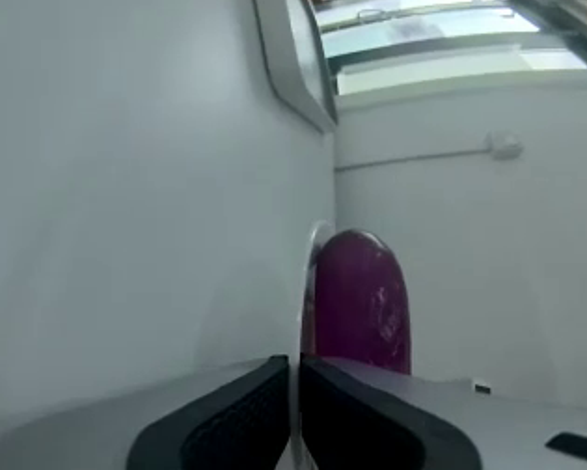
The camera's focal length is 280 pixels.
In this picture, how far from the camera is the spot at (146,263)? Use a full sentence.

Seen from the camera, the spot at (146,263) lies at a depth of 96 mm.

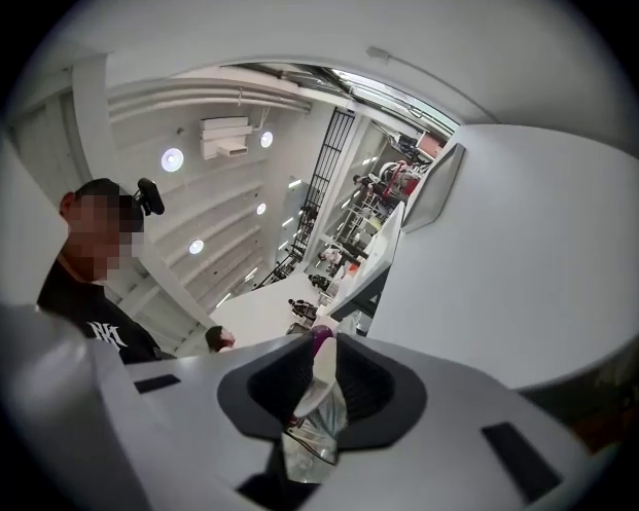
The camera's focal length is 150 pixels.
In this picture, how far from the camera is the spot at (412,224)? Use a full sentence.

Seen from the camera, the spot at (412,224) lies at a depth of 547 mm.

